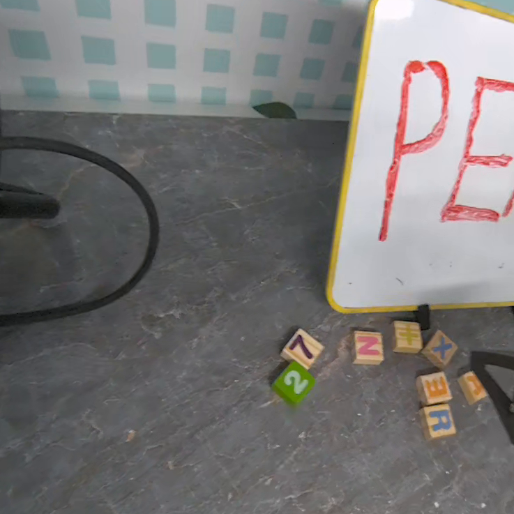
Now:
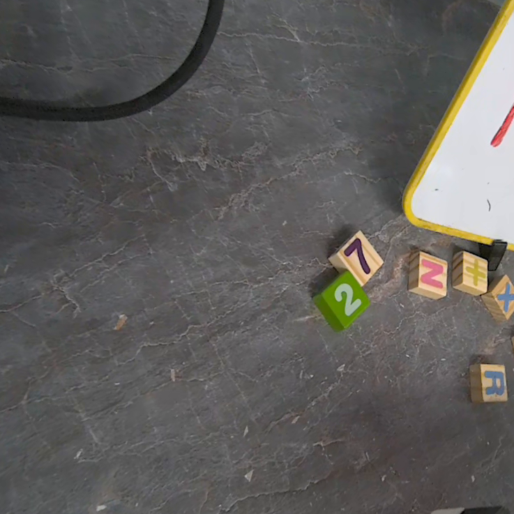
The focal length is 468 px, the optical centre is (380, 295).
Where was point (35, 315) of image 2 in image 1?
[74, 442]
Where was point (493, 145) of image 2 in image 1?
[382, 240]
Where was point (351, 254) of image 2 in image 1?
[295, 347]
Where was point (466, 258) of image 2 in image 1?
[397, 326]
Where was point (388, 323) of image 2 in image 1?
[338, 392]
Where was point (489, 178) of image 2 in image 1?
[391, 263]
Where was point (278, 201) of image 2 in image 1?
[236, 324]
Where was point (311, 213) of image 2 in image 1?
[262, 325]
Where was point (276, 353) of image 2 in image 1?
[247, 434]
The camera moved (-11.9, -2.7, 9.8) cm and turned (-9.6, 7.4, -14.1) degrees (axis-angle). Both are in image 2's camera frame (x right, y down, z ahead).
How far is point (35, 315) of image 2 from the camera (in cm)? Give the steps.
Same point in image 1: (74, 442)
Lens distortion: small, but non-square pixels can throw off triangulation
Estimated depth ≈ 24.0 cm
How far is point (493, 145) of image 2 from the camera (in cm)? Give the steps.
Same point in image 1: (382, 240)
Lens distortion: small, but non-square pixels can throw off triangulation
Estimated depth ≈ 34.7 cm
